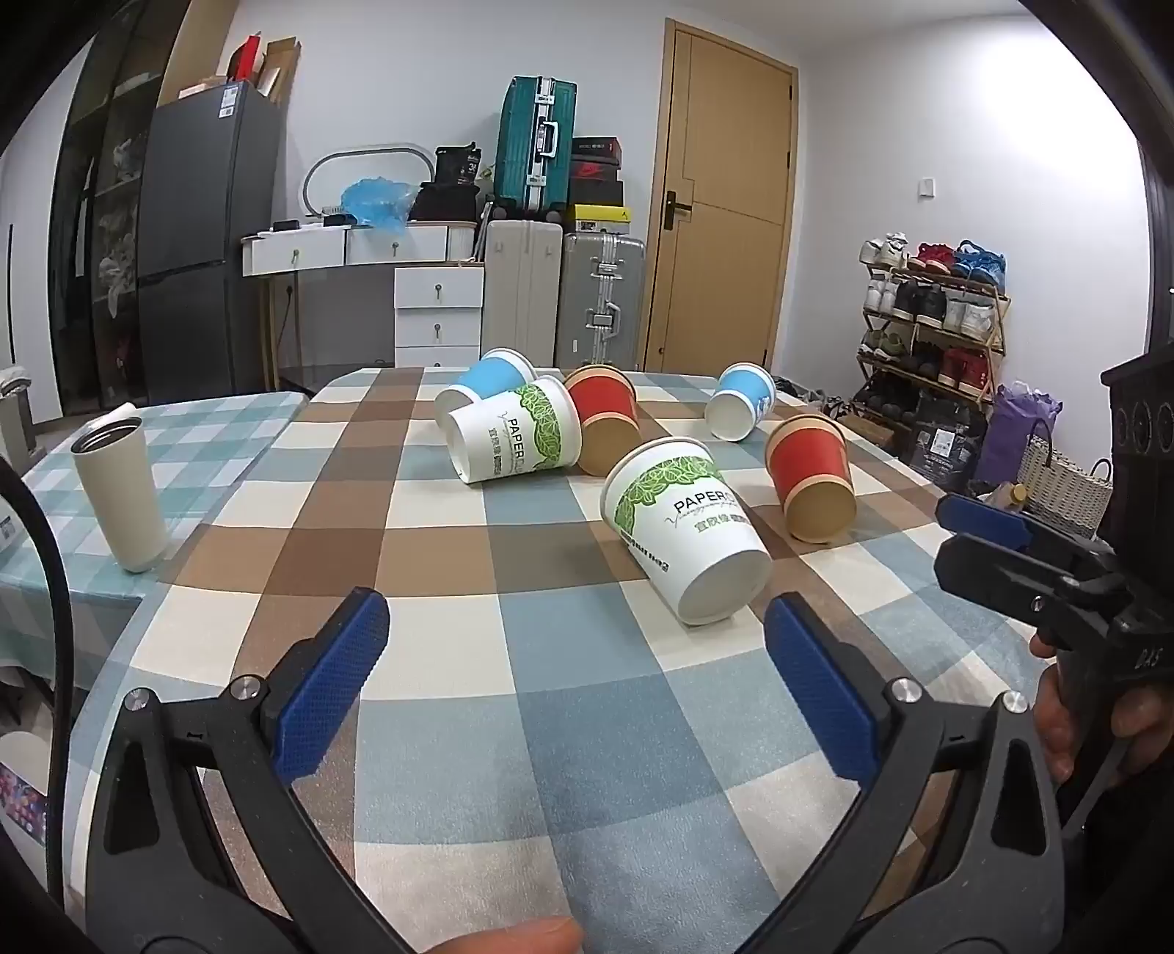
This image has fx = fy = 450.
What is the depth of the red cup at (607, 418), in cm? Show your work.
Physical size: about 4.6 cm
Edge pixels: (581, 423), (636, 414)
Apparent size = sqrt((636 - 581)^2 + (423 - 414)^2) = 56 px
Depth = focal length * physical size / apparent size = 450 * 4.6 / 56 = 37.0 cm
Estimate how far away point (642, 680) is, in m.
0.187
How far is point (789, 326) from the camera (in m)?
2.732
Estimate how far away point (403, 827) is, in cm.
11.0
